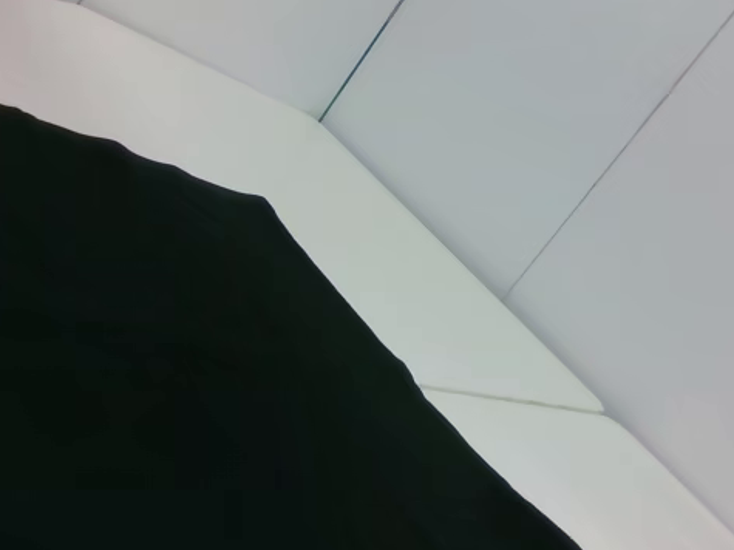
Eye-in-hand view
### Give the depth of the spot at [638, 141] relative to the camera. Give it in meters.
Somewhere near 1.026 m.

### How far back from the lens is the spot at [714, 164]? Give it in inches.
It's about 38.3 in away.

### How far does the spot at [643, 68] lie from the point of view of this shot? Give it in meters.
Looks like 1.035 m.

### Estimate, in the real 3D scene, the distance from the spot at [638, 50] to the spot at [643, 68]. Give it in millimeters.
roughly 22 mm

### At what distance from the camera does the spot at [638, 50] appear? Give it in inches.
The depth is 41.0 in.

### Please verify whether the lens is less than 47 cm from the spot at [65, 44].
No

